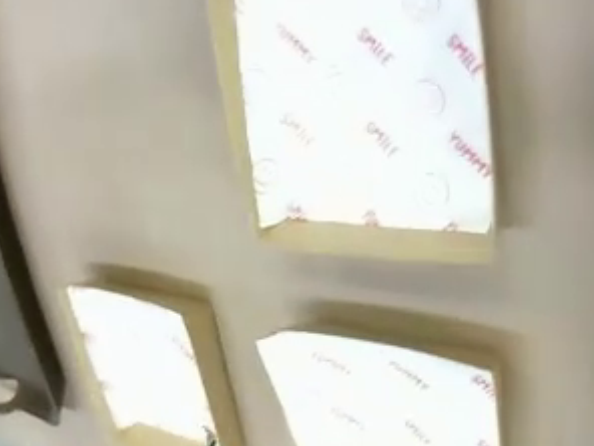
Input: Is the surface at (402, 17) more remote from the camera than the surface at (368, 442)? Write 1 for yes and 0 for no.
Output: 0
Input: Work out how far the surface at (199, 55) is from the camera's viewpoint. Give it in centimetres. Just the number.
Output: 38.3
Input: I need to know if the surface at (502, 205) is closer than 44cm to the camera. Write 1 for yes and 0 for no.
Output: 1
Input: What depth does the camera see the surface at (464, 386) at in centimetres? Just the number.
Output: 34.6
Input: Looking at this photo, what's the depth of the surface at (396, 181) in centimetres? Just the number.
Output: 34.0
Input: Estimate how far the surface at (464, 386) lies from the surface at (502, 205) in the physical scene. Give it in centimetres. Just the number.
Output: 9.5
